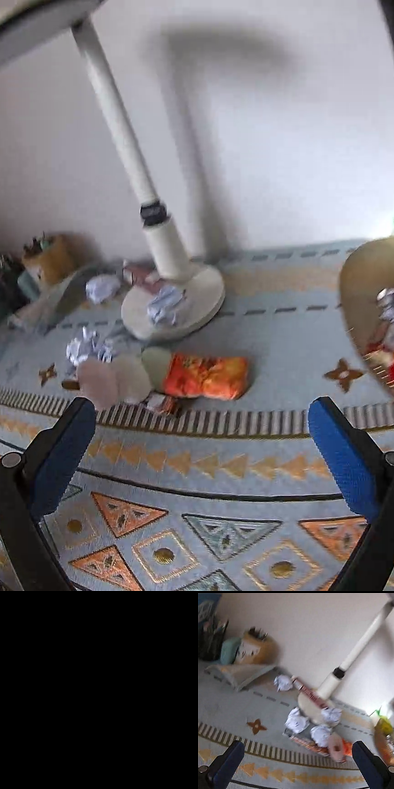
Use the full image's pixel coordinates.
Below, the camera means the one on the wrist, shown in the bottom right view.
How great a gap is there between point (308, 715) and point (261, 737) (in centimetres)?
15.3

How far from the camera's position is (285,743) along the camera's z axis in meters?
0.259

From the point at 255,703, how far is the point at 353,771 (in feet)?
1.034

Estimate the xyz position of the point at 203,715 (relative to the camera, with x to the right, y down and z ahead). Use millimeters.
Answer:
(-184, 44, 205)

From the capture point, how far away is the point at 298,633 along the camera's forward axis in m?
0.386

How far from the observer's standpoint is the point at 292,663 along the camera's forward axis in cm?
44.4

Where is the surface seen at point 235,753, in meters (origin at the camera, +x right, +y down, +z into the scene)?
(-0.046, 0.045, 0.080)

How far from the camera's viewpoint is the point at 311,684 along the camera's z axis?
0.495 meters

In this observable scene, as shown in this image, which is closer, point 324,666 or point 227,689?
point 227,689

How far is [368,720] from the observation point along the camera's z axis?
547 millimetres

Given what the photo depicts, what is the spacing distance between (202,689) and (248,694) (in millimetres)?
123

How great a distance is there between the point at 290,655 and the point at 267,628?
0.397 feet

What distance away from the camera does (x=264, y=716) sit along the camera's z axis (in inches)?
11.38

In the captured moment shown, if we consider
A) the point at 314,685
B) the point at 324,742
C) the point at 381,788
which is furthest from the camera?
the point at 314,685

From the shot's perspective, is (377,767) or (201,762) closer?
(377,767)

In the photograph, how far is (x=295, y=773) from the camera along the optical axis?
0.695 ft

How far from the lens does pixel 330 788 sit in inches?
8.28
